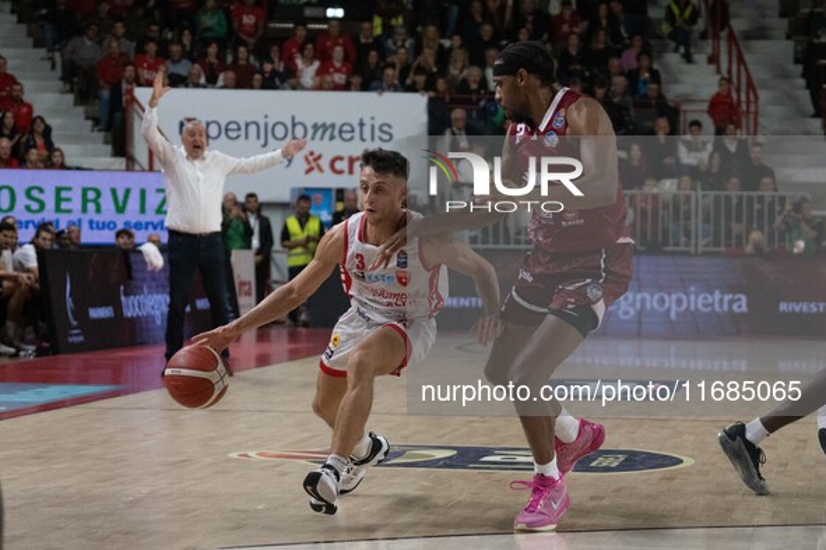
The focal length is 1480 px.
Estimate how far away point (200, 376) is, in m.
6.535
